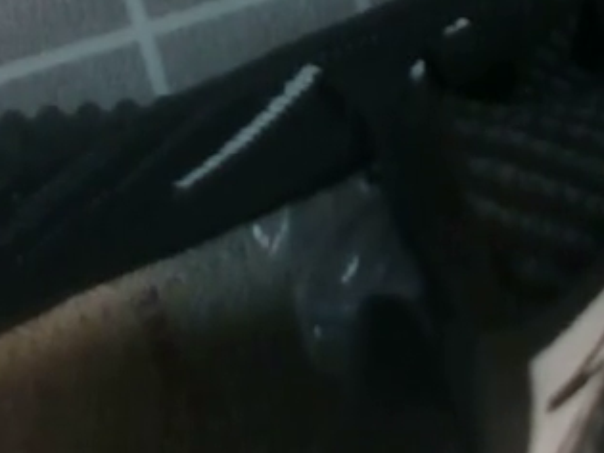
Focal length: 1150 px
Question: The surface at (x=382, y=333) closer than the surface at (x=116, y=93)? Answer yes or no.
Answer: yes

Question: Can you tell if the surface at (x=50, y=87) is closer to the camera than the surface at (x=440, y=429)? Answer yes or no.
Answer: no

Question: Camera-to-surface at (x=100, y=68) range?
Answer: 197 mm

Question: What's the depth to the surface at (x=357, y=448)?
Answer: 73 mm

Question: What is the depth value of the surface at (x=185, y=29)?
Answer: 200 mm

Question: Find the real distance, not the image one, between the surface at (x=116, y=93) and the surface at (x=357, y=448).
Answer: 137 mm

